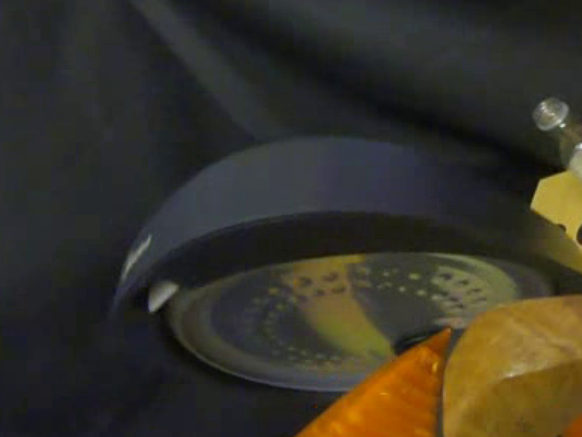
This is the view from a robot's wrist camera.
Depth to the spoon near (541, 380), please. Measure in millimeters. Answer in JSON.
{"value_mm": 69}

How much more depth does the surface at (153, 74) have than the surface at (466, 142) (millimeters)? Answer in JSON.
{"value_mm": 134}

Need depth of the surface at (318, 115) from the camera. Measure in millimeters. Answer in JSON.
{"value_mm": 803}

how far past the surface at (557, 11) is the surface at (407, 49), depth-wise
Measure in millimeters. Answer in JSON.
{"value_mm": 162}

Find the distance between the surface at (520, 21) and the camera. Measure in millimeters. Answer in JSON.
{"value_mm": 508}

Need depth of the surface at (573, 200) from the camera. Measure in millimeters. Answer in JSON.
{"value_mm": 588}

